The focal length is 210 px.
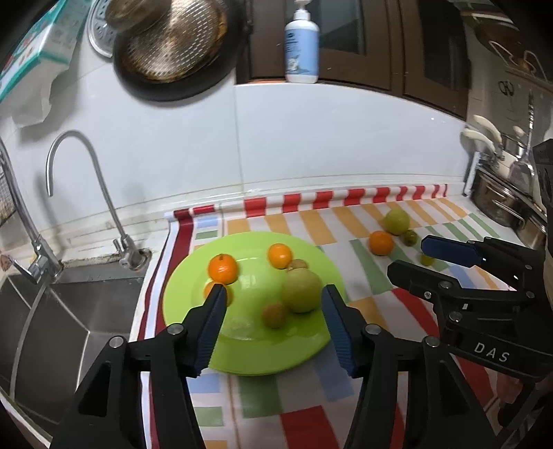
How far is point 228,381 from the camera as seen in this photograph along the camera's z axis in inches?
6.63

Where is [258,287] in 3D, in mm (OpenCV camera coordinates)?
(-20, 67, 266)

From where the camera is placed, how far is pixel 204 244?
0.350 m

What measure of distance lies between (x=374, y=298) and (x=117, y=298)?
393 millimetres

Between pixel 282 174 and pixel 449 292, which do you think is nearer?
pixel 449 292

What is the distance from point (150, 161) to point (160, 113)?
91mm

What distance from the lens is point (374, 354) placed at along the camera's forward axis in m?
0.060

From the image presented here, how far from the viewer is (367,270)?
0.286 metres

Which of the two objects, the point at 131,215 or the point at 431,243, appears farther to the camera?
the point at 131,215

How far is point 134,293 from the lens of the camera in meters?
0.281

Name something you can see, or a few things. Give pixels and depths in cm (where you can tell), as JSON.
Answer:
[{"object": "brushed stainless-steel sink", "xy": [69, 311]}, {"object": "glossy lime-green plastic plate", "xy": [311, 348], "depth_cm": 18.1}]

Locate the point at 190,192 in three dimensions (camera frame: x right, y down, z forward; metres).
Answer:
(-0.161, -0.082, 0.380)

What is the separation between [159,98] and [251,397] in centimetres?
41.9

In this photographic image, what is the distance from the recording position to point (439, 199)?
0.470m

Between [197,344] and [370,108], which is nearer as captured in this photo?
[197,344]

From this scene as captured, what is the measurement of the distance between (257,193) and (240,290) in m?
0.207

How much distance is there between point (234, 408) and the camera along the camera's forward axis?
146 millimetres

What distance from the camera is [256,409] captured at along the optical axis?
0.146 metres
